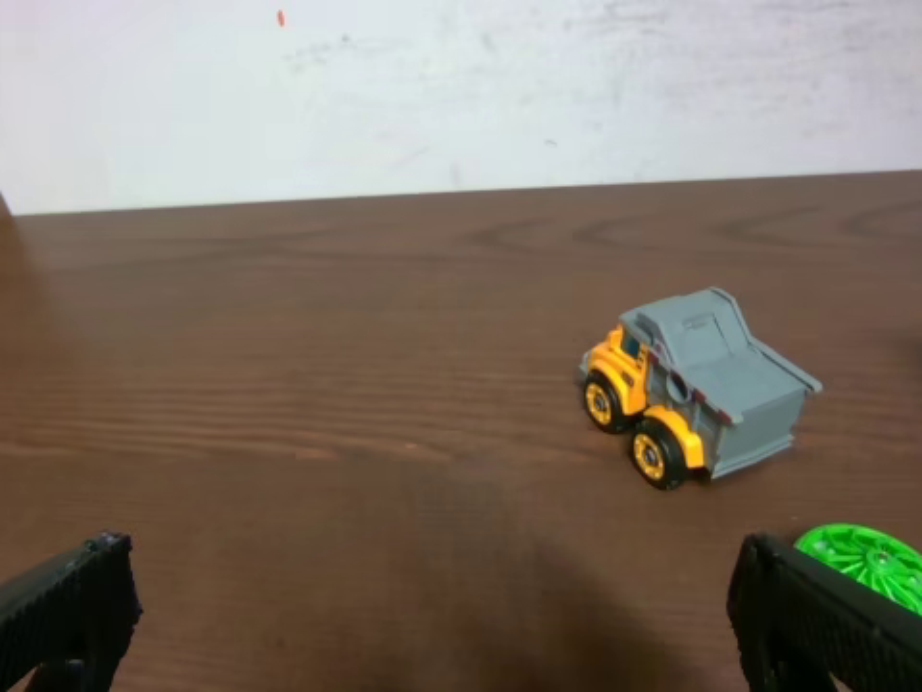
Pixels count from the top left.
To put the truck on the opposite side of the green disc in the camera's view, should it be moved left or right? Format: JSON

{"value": "right"}

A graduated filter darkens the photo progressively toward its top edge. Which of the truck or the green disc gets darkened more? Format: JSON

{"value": "the truck"}

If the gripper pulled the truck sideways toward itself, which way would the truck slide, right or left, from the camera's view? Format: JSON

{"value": "left"}

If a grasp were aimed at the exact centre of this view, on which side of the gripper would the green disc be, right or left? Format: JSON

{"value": "right"}

